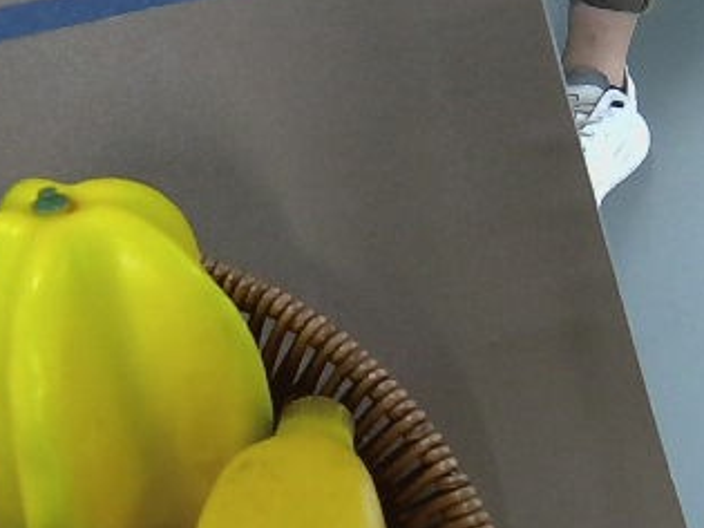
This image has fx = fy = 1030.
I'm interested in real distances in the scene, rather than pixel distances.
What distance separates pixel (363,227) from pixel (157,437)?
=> 10.5 centimeters.
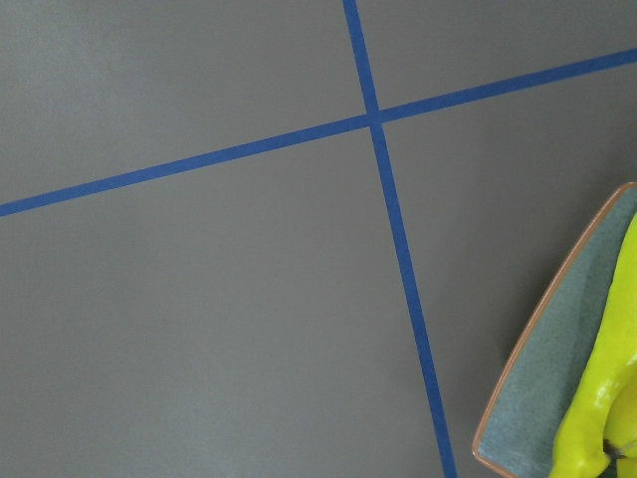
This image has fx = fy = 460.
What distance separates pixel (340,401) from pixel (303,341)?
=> 5.9 centimeters.
